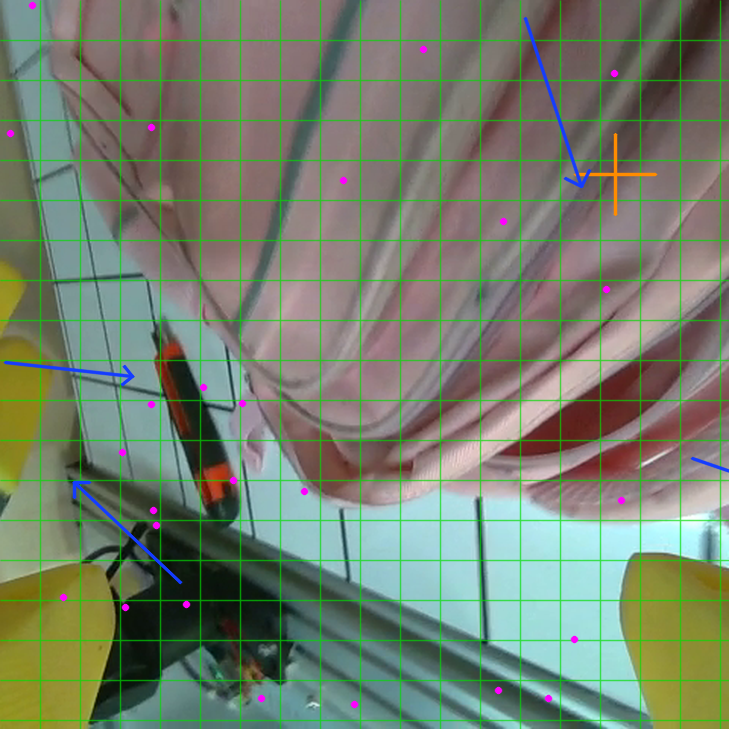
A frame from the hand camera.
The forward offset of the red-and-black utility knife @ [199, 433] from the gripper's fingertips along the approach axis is 0.309 m.
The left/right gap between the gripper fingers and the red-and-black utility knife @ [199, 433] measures 0.114 m to the left.
